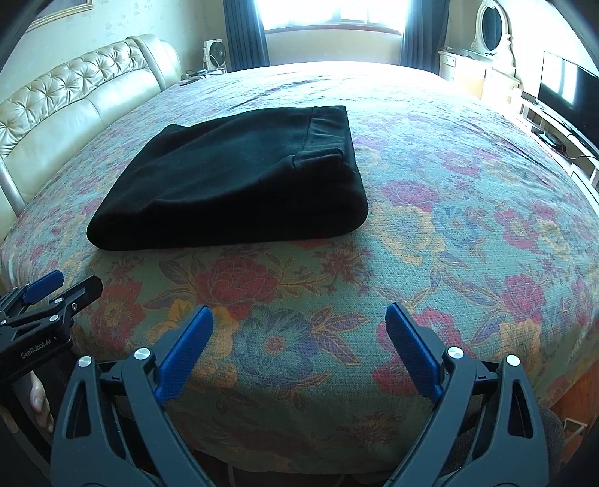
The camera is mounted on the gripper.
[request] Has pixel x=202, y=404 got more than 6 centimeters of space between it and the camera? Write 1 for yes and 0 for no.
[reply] 1
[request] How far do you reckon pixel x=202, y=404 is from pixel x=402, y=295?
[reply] 14.5 centimeters
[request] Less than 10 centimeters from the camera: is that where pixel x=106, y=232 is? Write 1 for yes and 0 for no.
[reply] 0
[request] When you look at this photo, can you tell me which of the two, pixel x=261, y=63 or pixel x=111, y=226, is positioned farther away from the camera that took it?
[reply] Pixel x=261, y=63
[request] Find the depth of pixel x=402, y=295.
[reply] 13.6 centimeters
